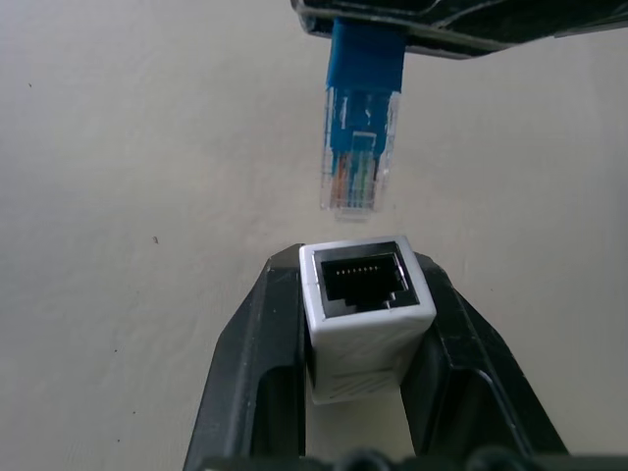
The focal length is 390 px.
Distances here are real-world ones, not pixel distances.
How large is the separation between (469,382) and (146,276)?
7.3 cm

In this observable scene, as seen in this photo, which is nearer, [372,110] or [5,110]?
[372,110]

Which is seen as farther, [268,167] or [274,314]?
[268,167]

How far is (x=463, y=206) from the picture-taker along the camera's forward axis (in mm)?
121

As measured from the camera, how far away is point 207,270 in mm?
96

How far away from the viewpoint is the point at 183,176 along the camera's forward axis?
0.11m

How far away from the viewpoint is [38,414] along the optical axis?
0.08m

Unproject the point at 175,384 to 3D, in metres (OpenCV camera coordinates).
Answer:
(-0.030, 0.032, 0.084)

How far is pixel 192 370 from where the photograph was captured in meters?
0.09

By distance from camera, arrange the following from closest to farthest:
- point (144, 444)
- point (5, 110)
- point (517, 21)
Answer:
point (517, 21) → point (144, 444) → point (5, 110)

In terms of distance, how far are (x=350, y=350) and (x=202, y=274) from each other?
4.4 centimetres

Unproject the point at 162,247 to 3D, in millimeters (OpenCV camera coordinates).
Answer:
(-38, 3, 96)

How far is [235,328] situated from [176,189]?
5.4 centimetres

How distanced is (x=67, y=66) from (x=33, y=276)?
2.70 inches

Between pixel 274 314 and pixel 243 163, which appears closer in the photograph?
pixel 274 314

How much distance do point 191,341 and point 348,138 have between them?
2.27 inches

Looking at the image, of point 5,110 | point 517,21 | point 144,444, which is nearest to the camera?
point 517,21

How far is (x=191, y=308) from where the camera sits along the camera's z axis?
0.09 metres

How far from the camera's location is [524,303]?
0.11 metres

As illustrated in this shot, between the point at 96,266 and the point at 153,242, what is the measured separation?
1.4 cm

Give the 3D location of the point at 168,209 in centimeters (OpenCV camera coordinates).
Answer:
(-3.8, -0.7, 10.2)

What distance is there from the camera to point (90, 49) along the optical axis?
0.12 m

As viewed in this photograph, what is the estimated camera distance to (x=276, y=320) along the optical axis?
6.6 centimetres
